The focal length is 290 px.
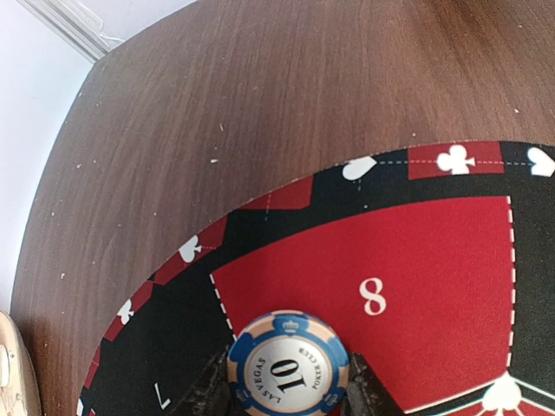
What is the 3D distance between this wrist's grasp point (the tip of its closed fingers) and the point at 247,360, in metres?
0.02

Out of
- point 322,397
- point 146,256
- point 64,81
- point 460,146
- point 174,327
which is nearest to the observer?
point 322,397

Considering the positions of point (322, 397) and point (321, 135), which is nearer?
point (322, 397)

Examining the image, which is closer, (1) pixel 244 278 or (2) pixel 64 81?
(1) pixel 244 278

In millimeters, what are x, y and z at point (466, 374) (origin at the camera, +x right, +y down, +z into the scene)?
(64, 56, 79)

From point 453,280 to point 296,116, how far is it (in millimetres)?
109

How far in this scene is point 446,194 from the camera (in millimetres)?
103

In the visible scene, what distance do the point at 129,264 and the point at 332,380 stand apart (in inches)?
5.49

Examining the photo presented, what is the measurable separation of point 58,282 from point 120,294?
0.10 metres

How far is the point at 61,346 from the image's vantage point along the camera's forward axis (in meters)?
0.17

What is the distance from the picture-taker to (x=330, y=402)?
0.261 feet

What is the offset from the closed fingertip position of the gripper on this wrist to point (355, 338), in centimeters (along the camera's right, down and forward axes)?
(2.5, -0.8, 0.6)

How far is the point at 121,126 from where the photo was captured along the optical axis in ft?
0.74

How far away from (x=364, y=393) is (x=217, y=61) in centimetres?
22.6

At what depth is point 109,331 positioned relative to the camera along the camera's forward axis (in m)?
0.15

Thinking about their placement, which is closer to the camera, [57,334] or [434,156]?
[434,156]

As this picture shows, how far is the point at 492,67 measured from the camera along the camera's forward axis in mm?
113

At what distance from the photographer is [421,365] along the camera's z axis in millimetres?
87

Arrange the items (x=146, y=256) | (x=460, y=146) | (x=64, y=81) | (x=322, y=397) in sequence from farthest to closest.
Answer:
(x=64, y=81) → (x=146, y=256) → (x=460, y=146) → (x=322, y=397)

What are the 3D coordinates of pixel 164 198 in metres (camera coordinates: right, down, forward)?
(-0.074, -0.011, 0.167)

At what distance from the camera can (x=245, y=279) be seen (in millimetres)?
125

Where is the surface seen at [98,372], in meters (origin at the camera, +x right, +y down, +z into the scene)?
(-0.120, 0.100, 0.142)

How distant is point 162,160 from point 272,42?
11.3 cm

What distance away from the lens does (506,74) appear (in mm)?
108

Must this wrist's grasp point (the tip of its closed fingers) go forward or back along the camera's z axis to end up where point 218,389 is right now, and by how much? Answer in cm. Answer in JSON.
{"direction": "back", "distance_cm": 2.3}

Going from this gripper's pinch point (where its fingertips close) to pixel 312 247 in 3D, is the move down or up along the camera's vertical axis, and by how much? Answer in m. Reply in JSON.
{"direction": "up", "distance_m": 0.040}

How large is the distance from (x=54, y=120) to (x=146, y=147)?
0.30 meters
